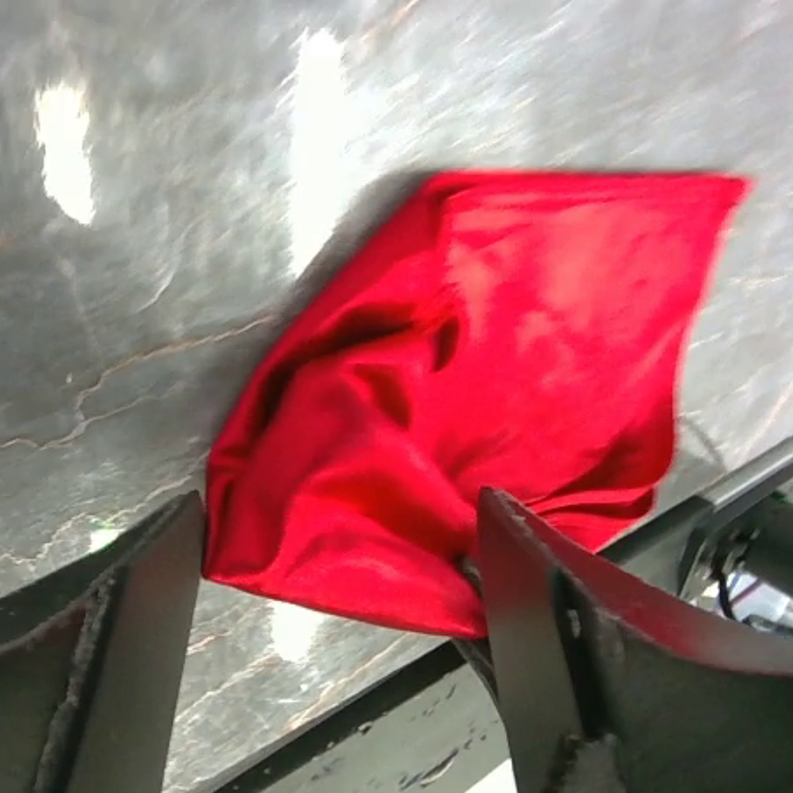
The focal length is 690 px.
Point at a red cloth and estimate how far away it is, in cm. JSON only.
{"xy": [495, 344], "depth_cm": 21.8}
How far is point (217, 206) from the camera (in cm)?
14.3
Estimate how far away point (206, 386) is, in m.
0.161
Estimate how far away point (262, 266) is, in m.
0.156
